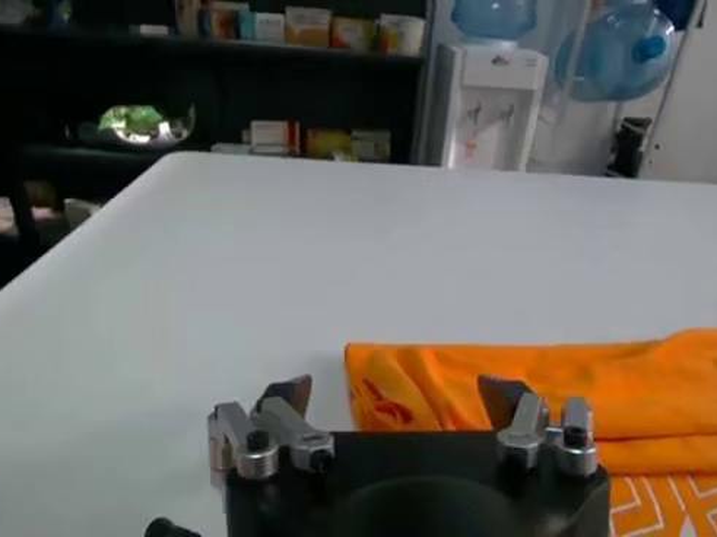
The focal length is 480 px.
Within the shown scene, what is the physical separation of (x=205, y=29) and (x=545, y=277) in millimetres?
1644

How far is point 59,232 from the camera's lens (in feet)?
6.110

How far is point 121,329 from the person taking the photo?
328 millimetres

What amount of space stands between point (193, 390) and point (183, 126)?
1.707 m

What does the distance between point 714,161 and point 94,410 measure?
2.394m

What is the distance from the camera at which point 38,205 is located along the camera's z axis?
77.48 inches

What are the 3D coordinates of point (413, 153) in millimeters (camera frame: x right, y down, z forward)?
(205, -420, 1772)

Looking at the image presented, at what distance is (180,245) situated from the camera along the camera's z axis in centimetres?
43.7

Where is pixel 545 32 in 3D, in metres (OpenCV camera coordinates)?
(0.636, -0.800, 1.619)

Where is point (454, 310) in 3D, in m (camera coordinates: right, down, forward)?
(0.074, 0.032, 0.366)

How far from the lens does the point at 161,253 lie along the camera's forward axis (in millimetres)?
422

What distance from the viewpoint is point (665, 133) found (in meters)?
1.889

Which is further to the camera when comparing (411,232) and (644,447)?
(411,232)

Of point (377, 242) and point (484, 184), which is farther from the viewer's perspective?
point (484, 184)

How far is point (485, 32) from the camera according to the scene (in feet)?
4.863

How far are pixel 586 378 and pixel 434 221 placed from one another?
0.249 metres

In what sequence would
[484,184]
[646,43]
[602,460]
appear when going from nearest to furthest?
[602,460], [484,184], [646,43]

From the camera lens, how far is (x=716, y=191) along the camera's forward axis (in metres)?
0.644

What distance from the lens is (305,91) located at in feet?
5.873

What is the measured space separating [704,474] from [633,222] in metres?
0.358

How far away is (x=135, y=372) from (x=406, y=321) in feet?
0.592

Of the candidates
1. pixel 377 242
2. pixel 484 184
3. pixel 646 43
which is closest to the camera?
pixel 377 242

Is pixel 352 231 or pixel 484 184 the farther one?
pixel 484 184
